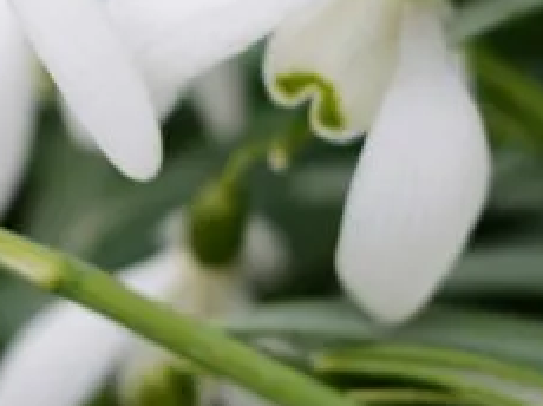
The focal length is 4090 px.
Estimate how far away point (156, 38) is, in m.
0.25
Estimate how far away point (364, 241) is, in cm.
25.8
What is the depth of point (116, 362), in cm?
28.9
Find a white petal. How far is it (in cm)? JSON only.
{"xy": [414, 178], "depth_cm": 25.4}
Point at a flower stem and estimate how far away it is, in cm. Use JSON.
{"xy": [175, 334], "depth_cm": 25.7}
